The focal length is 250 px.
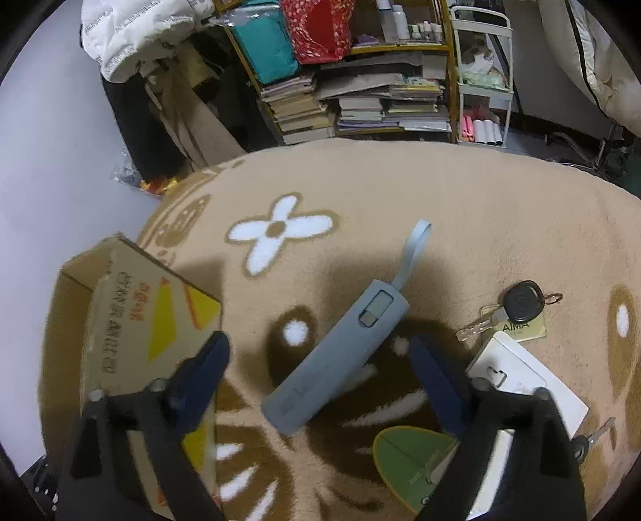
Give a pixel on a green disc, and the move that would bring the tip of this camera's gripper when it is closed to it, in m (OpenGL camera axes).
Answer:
(409, 461), offset (0.050, -0.076, 0.026)

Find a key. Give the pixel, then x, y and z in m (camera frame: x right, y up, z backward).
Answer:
[521,307], at (0.127, -0.026, -0.117)

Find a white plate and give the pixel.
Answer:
(533,381)

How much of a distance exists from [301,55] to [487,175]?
68.1 cm

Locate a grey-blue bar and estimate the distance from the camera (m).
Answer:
(337, 357), 0.129 m

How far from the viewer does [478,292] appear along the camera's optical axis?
0.143 m

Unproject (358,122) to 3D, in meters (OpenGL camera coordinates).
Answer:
(0.140, 0.525, -0.791)

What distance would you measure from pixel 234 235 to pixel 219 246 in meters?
0.019

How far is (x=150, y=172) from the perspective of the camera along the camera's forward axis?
2.376ft

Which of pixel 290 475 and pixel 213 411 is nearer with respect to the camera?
pixel 290 475

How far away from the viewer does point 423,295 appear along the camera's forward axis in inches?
6.05

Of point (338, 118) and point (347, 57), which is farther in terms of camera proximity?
point (338, 118)

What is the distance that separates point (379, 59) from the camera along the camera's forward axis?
576 millimetres

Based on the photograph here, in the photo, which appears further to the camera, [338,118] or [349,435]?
[338,118]

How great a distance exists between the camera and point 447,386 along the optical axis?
0.070 m

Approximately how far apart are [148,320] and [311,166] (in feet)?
0.744

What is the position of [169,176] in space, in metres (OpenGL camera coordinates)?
(-0.586, 0.350, -0.787)

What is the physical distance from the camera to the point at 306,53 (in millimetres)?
527

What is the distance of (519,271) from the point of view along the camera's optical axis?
0.453 feet

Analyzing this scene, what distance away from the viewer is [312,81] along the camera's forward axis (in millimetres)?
669

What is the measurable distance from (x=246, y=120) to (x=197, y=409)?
1051mm
